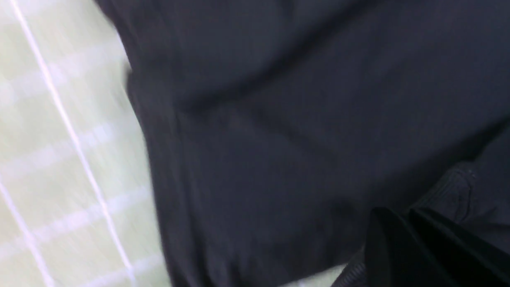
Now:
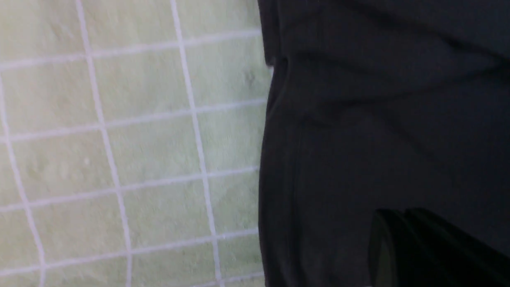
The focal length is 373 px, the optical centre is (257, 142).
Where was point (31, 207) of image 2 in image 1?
out of view
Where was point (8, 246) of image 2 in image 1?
out of view
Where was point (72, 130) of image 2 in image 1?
out of view
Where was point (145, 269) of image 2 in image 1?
out of view
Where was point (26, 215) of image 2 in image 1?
out of view
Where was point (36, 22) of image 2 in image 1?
out of view
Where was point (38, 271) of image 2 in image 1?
out of view
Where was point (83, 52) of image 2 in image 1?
out of view
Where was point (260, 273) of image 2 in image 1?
out of view
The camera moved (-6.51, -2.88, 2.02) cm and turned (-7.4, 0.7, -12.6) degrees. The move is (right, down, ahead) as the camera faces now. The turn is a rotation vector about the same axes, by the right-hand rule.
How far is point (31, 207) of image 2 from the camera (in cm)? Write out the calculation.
Same point in image 1: out of view, so can't triangulate
Depth ~ 20.8 cm
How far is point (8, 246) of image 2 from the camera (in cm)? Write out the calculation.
Same point in image 1: out of view, so can't triangulate
Depth ~ 21.0 cm
